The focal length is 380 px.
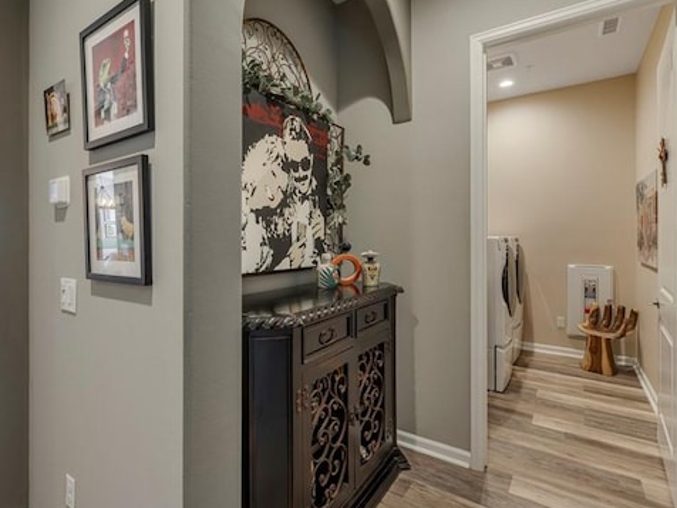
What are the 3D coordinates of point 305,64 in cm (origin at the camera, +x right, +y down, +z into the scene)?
(-22, -122, 235)

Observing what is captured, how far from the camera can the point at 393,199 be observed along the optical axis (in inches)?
98.4

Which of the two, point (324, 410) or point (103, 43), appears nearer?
point (103, 43)

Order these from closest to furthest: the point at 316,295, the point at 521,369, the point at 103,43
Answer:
the point at 103,43, the point at 316,295, the point at 521,369

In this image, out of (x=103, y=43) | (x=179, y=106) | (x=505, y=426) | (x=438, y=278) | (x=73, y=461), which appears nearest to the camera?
(x=179, y=106)

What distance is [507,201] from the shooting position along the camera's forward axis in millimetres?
4696

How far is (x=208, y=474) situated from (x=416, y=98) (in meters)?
2.24

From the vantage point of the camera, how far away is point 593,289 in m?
4.27

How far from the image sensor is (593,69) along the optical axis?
153 inches

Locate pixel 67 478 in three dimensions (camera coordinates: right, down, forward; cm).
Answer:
(-105, 86, 140)

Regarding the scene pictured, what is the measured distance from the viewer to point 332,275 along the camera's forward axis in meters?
2.11

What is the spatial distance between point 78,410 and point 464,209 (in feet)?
6.91

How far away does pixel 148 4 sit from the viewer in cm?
101

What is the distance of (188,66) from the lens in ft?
3.05

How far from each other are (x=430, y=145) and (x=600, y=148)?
291cm

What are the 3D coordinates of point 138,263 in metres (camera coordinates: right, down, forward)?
(-0.60, 0.03, 1.07)

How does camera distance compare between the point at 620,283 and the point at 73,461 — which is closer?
the point at 73,461

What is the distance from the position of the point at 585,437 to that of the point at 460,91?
2.41m

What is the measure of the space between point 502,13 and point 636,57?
8.07 ft

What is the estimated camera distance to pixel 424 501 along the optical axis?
201 centimetres

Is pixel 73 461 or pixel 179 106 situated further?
pixel 73 461

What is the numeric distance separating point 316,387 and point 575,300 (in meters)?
3.84

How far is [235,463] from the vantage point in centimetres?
116
